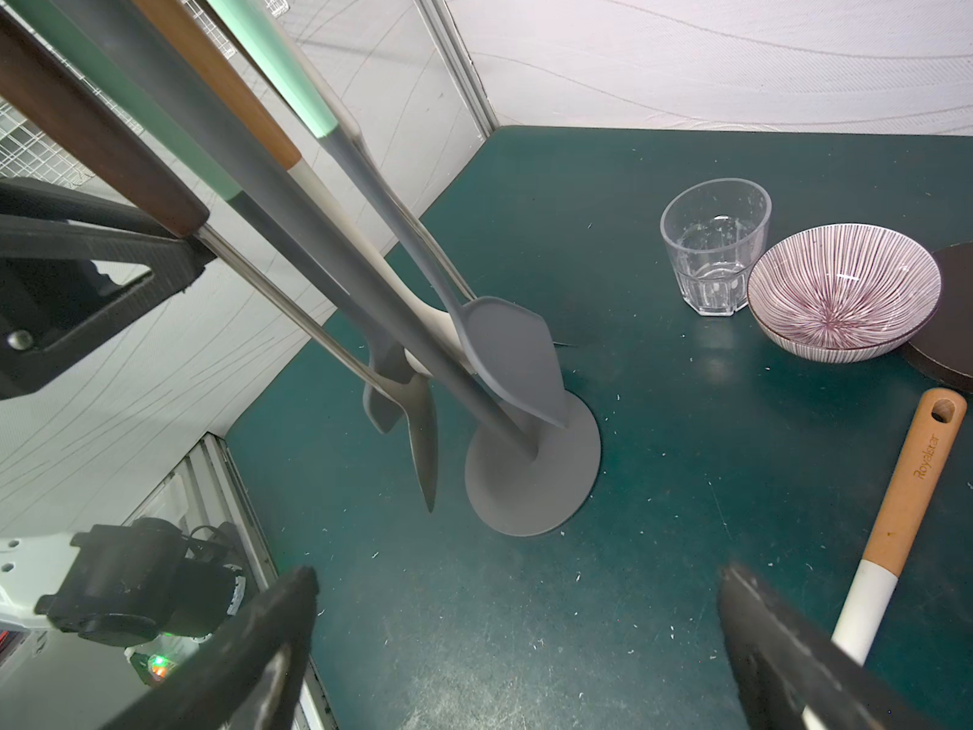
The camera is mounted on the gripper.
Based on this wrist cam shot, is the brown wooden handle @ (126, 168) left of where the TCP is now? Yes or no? Yes.
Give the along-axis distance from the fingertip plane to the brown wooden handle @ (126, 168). 10.2 cm.
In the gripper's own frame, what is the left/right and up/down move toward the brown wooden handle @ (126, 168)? 14.6 cm to the left, then 7.8 cm up.
